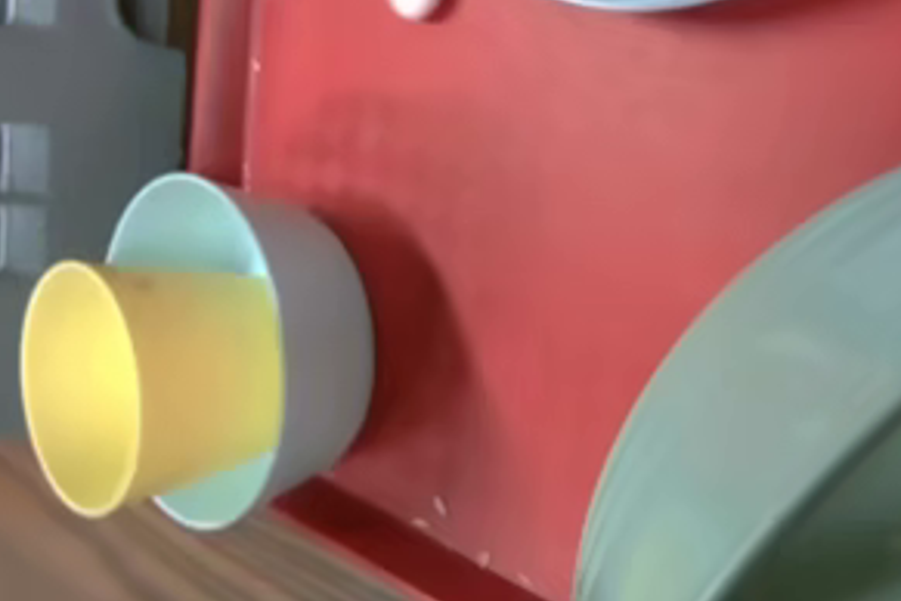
> What's the range from the camera to the cup @ (153,364)? I need it in cm. Leave out the unit.
27.8
> will need to grip the cup @ (153,364), how wide is it
I need it in cm. Leave out the unit.
6.4
> Estimate the distance from the camera to the red tray @ (552,156). I need it in cm. Leave out the unit.
28.9
